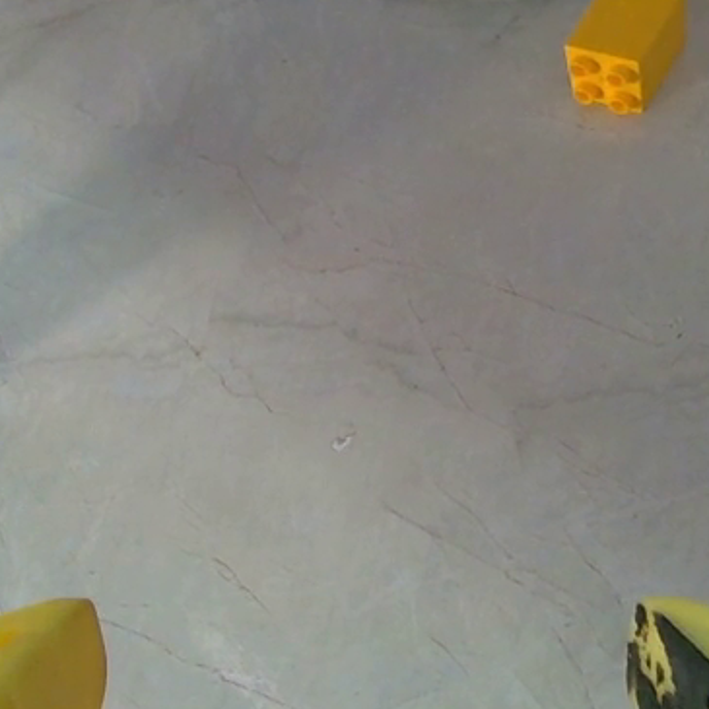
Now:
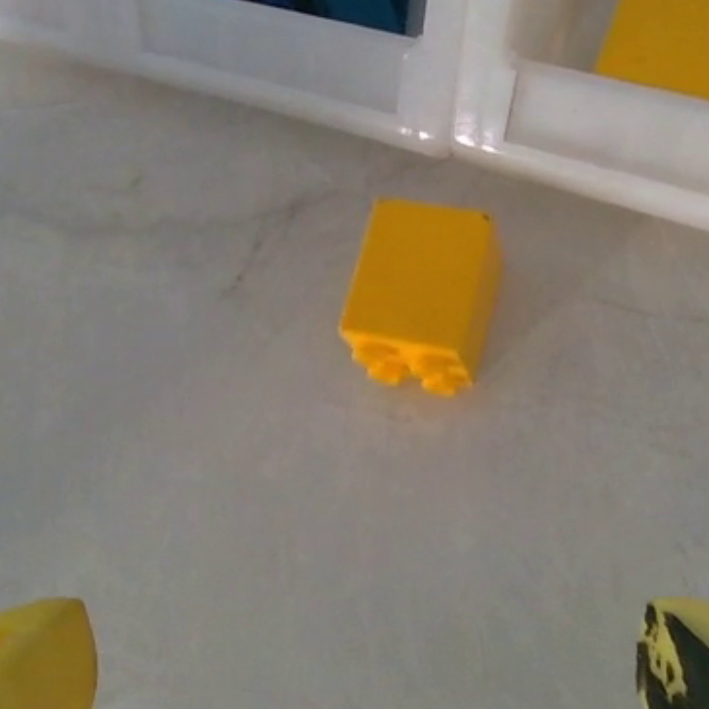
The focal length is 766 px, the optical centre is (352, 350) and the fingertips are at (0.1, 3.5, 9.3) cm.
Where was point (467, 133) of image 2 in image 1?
out of view
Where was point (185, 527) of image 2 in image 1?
[425, 177]
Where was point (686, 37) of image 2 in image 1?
out of view
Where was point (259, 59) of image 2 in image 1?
out of view
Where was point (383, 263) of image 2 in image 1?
[604, 9]
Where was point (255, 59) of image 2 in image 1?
out of view
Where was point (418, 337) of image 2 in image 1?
[615, 53]
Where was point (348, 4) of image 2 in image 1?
out of view
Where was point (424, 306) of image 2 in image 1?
[624, 36]
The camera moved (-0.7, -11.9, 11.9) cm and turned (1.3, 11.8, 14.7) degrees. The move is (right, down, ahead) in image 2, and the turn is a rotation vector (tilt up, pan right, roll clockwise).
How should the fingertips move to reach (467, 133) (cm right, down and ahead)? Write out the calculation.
Match in image 1: out of view, so can't triangulate
Depth ≈ 19.8 cm
Right of the camera = (x - centre x) * depth / focal length = (467 - 352) * 19.8 / 766 = 3.0 cm
Down from the camera = (y - centre y) * depth / focal length = (133 - 350) * 19.8 / 766 = -5.6 cm
Offset = (right, down, depth) - fingertips = (3.0, -5.6, 19.8) - (0.1, 3.5, 9.3) = (2.9, -9.1, 10.5) cm
Between the fingers? no
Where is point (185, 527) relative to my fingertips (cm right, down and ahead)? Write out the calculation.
Match in image 1: (425, 177)
Lens distortion: small
Corrected for the turn = (425, 177) rotated by (-1.3, -11.8, -14.7) degrees = (224, 201)
Shift in y = 201 - 527 = -326 px
Pixels from centre = 201 - 350 = -149 px
Depth = (focal length * move down - pixels from centre * move ahead) / shift = (766 * (-11.9) - (-149) * 11.9) / (-326) = (-9115.4 - (-1773.1)) / (-326) = -7342.3 / (-326) = 22.5 cm
Right of the camera = (x - centre x) * depth / focal length = (185 - 352) * 22.5 / 766 = -4.9 cm
Down from the camera = (y - centre y) * depth / focal length = (527 - 350) * 22.5 / 766 = 5.2 cm
Offset = (right, down, depth) - fingertips = (-4.9, 5.2, 22.5) - (0.1, 3.5, 9.3) = (-5.0, 1.7, 13.2) cm
Between the fingers? no
